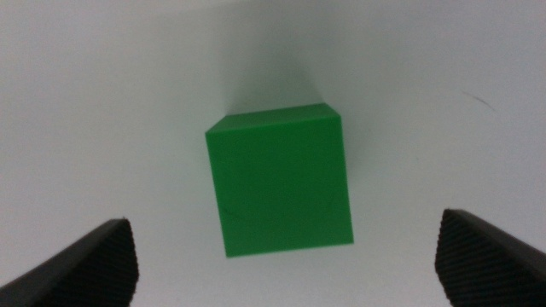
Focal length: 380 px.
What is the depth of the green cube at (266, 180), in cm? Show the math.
Real size ≈ 4.7 cm
Endpoints: (215, 186), (345, 172)
Size in pixels = sqrt((345 - 215)^2 + (186 - 172)^2) = 131 px
Depth = focal length * real size / size in pixels = 380 * 4.7 / 131 = 13.6 cm
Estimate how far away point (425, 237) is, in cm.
19.4
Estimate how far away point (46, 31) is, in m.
0.178
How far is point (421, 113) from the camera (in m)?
0.183
